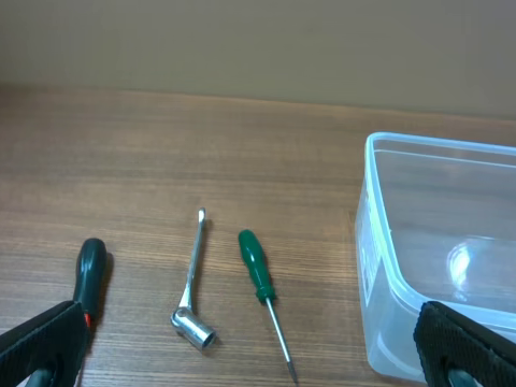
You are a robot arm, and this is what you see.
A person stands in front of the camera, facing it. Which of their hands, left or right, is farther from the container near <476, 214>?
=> Right
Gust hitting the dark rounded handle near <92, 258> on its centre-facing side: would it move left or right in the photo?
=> Left
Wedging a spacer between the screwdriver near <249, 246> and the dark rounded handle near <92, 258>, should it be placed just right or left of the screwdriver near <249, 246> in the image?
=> Left
